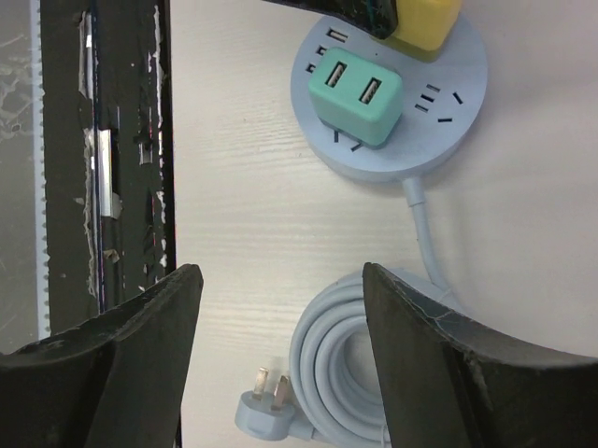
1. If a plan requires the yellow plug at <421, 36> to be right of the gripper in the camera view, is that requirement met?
yes
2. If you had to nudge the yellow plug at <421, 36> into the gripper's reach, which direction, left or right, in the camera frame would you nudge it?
left
